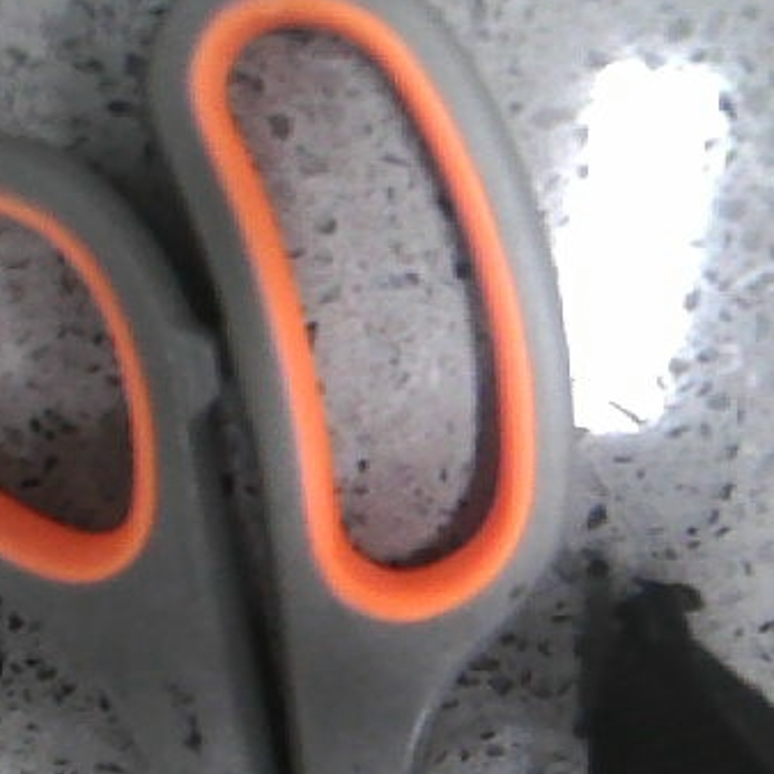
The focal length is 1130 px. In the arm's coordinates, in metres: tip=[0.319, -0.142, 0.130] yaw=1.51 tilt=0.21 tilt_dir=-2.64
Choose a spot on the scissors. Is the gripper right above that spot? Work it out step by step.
Scissors: pixel (352, 699)
Spot straight below the gripper: (293, 689)
Gap right in the image ≈ 0.006 m
Gap up in the image ≈ -0.001 m
Image right, in the arm's axes = (cos(yaw), sin(yaw)) = (cos(1.51), sin(1.51)) = (0.061, 0.998)
Image up, in the arm's axes = (-sin(yaw), cos(yaw)) = (-0.998, 0.061)
Move = gap right · image right + gap up · image up = 0.006 · (0.061, 0.998) + (-0.001) · (-0.998, 0.061) = (0.001, 0.006) m
Goal = tip + move = (0.319, -0.142) + (0.001, 0.006) = (0.320, -0.136) m
Length of the move = √(0.001² + 0.006²) = 0.006 m
Lined up (within 0.02 m)? 0.006 < 0.02, so yes
